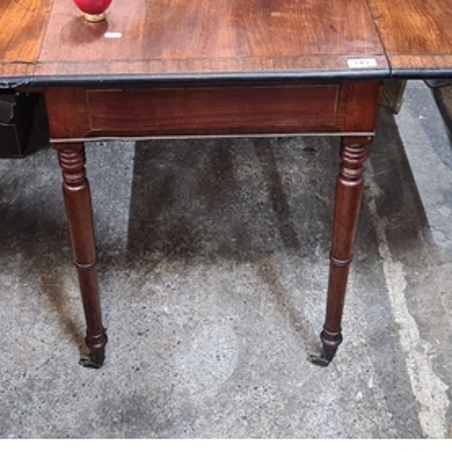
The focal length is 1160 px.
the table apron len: 50 cm.
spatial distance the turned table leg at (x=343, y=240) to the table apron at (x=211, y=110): 35 cm.
